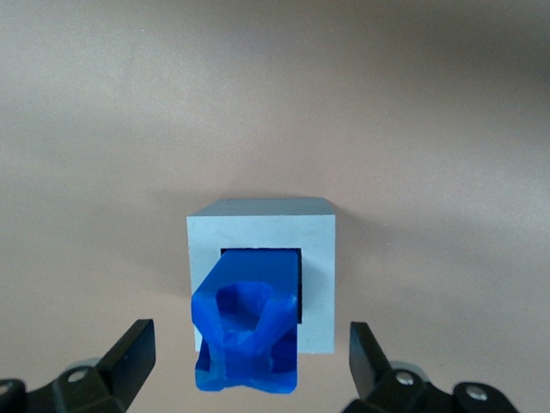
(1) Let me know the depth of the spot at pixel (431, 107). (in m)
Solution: 0.259m.
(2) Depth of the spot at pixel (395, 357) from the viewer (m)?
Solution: 0.289m.
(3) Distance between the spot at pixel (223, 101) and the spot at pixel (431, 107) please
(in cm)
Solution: 16.6cm.
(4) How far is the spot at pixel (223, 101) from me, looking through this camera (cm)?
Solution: 26.6cm.
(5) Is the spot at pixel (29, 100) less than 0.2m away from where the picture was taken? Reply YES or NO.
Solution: NO.
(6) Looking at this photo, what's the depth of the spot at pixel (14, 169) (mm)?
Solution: 282mm.
